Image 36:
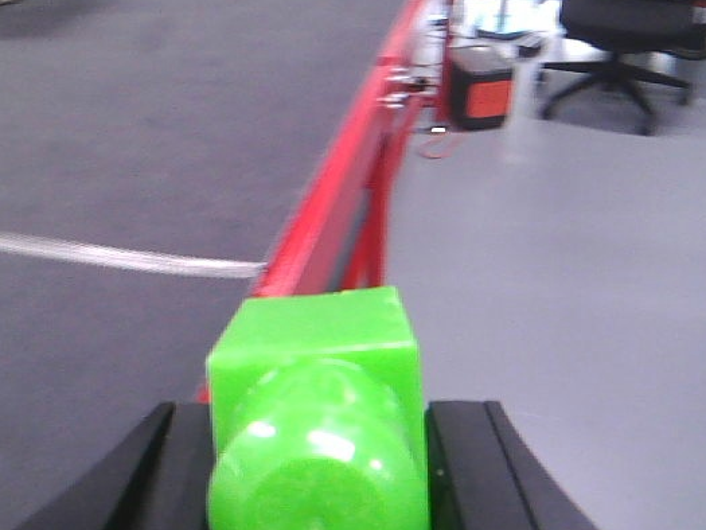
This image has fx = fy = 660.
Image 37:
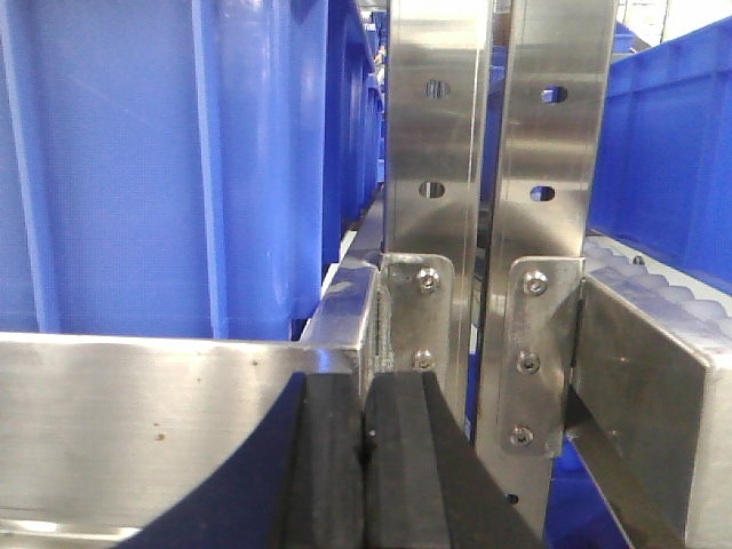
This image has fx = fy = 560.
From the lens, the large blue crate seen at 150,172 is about 0.2 metres away.
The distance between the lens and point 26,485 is 0.2 metres.
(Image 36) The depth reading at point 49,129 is 1.0 metres.
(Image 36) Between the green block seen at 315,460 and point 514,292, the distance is 1.8 metres.
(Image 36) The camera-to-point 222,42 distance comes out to 1.3 metres.
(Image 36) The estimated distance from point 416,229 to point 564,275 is 0.5 metres.
